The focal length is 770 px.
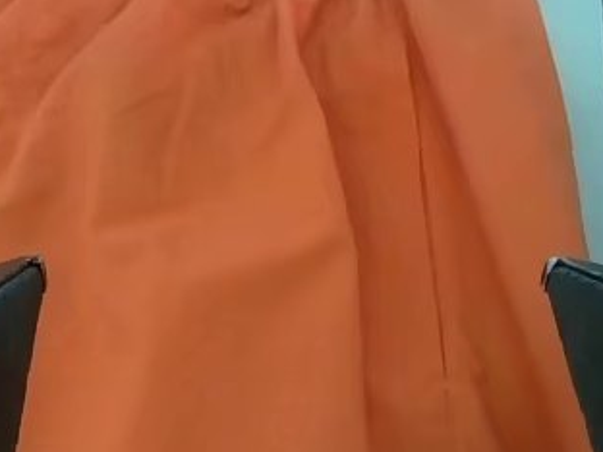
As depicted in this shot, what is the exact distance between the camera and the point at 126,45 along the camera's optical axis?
283mm

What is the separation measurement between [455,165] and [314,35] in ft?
0.265

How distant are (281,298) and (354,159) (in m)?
0.058

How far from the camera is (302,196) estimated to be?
23.1cm

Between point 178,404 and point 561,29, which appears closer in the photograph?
point 178,404

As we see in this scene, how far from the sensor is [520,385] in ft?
0.648

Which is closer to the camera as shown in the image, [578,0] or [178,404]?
[178,404]

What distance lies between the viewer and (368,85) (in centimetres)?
26.2

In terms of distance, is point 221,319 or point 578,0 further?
point 578,0

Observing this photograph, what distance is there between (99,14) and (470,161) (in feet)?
0.531

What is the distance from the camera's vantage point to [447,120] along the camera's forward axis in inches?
9.55

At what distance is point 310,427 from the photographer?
0.634 feet

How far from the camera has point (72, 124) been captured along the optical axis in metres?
0.261

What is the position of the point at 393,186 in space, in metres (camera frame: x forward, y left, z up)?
(0.239, -0.028, 0.012)

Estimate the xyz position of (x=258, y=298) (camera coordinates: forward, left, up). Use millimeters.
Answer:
(216, 13, -21)

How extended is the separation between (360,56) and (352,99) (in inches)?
0.75

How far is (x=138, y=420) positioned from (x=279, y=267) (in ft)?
0.191

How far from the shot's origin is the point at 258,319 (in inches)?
8.36

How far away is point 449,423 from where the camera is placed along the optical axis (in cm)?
19.4

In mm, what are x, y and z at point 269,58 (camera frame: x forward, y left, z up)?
(275, 12, 60)

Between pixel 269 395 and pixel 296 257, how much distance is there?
4.1cm
